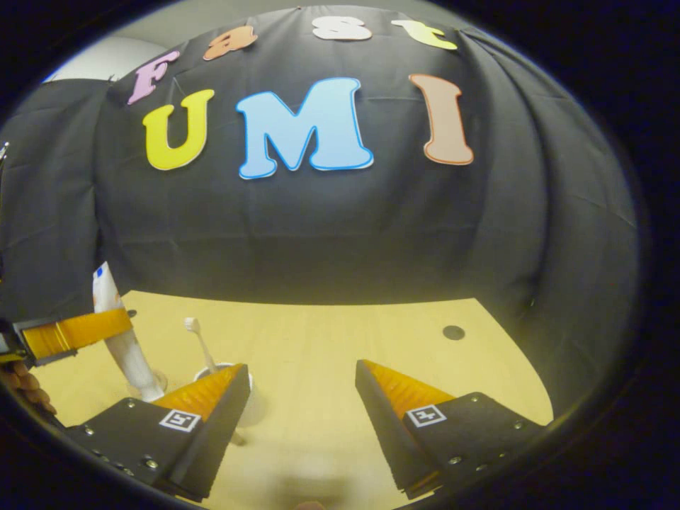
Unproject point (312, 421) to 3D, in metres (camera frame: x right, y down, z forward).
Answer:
(-0.025, 0.271, 0.242)

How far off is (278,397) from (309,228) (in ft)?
1.451

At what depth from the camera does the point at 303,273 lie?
24.20 inches

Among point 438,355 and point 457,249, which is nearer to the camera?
point 438,355

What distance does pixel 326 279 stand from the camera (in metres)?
0.615

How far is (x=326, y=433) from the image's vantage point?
0.223m

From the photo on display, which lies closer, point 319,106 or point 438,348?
point 438,348

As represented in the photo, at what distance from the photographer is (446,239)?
0.554 m

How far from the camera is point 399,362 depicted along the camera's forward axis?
36.9cm

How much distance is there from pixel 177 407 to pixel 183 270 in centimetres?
74.4

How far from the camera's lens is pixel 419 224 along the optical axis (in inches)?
21.49

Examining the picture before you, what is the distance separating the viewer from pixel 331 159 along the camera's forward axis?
0.509m

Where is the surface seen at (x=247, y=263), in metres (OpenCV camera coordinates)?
(-0.266, 0.029, 0.621)

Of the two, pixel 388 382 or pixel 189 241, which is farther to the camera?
pixel 189 241

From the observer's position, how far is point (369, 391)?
0.107 m

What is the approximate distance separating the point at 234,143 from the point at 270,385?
66.3 centimetres

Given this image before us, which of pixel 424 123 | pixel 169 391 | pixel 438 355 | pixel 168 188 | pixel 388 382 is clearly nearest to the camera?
pixel 388 382

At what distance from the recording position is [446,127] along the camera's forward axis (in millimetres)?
452

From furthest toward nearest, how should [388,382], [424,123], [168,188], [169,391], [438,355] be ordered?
1. [168,188]
2. [424,123]
3. [438,355]
4. [169,391]
5. [388,382]

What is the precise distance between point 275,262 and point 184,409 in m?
0.564

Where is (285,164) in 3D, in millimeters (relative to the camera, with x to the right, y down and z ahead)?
(-131, -263, 527)

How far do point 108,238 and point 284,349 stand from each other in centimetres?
93.7

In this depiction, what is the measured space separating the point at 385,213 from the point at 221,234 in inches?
18.20
